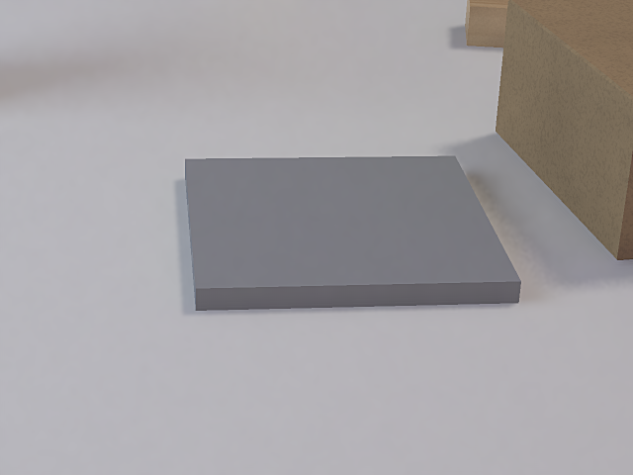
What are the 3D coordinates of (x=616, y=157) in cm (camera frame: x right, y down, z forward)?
(9.9, -2.6, 46.1)

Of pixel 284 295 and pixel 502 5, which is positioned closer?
pixel 284 295

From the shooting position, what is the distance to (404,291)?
43.1 centimetres

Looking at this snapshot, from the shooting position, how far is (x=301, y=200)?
483mm

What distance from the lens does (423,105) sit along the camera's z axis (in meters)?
0.593

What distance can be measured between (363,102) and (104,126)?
0.364 ft

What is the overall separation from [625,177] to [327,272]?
104 millimetres

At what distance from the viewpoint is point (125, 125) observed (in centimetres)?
56.1

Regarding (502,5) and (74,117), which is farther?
(502,5)

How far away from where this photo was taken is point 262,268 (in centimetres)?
43.6

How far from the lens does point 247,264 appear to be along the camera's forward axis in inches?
17.24

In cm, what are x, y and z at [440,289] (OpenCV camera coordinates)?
(3.8, 1.6, 43.2)

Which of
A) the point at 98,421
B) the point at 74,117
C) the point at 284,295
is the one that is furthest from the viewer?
the point at 74,117

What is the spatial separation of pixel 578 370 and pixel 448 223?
86mm

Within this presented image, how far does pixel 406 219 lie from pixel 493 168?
0.245ft

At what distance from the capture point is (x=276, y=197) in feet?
1.589

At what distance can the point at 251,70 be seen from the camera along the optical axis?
62.5 centimetres
